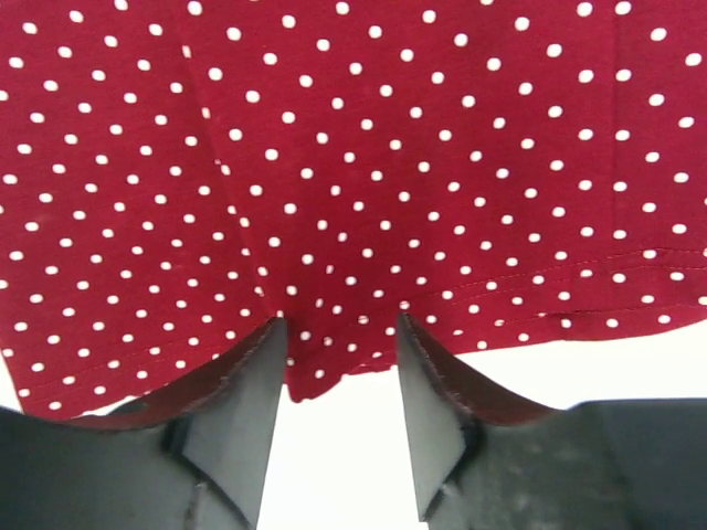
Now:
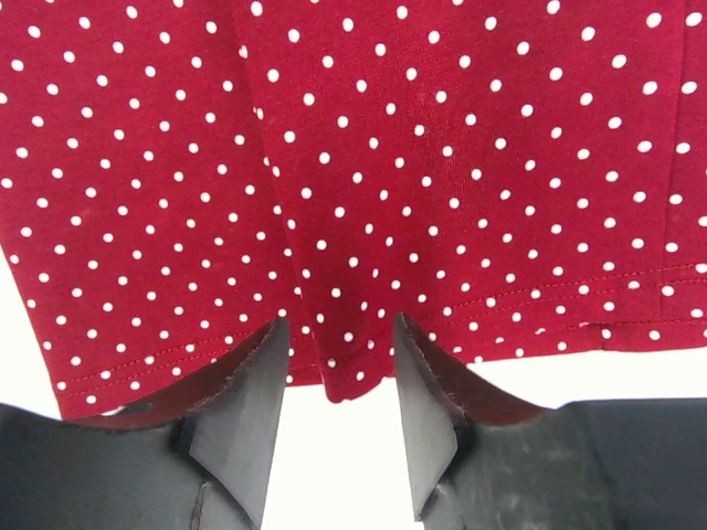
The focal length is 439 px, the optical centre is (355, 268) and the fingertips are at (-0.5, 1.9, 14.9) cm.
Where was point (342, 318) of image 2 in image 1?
[299, 316]
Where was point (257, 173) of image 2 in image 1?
[210, 174]
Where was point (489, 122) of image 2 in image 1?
[434, 114]
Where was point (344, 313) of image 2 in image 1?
[301, 310]
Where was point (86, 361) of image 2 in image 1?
[49, 367]
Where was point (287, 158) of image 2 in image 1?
[235, 156]
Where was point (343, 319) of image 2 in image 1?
[300, 317]
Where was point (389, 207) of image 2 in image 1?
[340, 202]
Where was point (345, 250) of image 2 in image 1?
[298, 247]
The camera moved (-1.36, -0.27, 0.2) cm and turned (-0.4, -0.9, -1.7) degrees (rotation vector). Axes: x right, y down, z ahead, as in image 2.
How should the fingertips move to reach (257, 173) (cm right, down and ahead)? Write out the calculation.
In image 1: (210, 174)
Lens distortion: small
Without the rotation = (210, 174) rotated by (0.4, 0.9, 1.7) degrees = (220, 167)
Shift in x = 220 - 257 = -37 px
Pixels from centre = 220 - 355 = -135 px
Depth = (focal length * move right - pixels from centre * move ahead) / shift = (439 * (-1.36) - (-135) * 0.2) / (-37) = (-597.04 - (-27)) / (-37) = -570.04 / (-37) = 15.4 cm
Right of the camera = (x - centre x) * depth / focal length = (257 - 355) * 15.4 / 439 = -3.4 cm
Down from the camera = (y - centre y) * depth / focal length = (173 - 268) * 15.4 / 439 = -3.3 cm
From the fingertips = (right, down, depth) - fingertips = (-3.4, -3.3, 15.4) - (-0.5, 1.9, 14.9) = (-2.9, -5.2, 0.5) cm
Between the fingers? no
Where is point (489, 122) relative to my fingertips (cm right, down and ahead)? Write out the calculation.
In image 1: (434, 114)
Lens distortion: small
Without the rotation = (434, 114) rotated by (0.4, 0.9, 1.7) degrees = (446, 113)
Shift in x = 446 - 489 = -43 px
Pixels from centre = 446 - 355 = 91 px
Depth = (focal length * move right - pixels from centre * move ahead) / shift = (439 * (-1.36) - 91 * 0.2) / (-43) = (-597.04 - 18.2) / (-43) = -615.24 / (-43) = 14.3 cm
Right of the camera = (x - centre x) * depth / focal length = (489 - 355) * 14.3 / 439 = 4.4 cm
Down from the camera = (y - centre y) * depth / focal length = (122 - 268) * 14.3 / 439 = -4.8 cm
From the fingertips = (right, down, depth) - fingertips = (4.4, -4.8, 14.3) - (-0.5, 1.9, 14.9) = (4.9, -6.7, -0.6) cm
Between the fingers? no
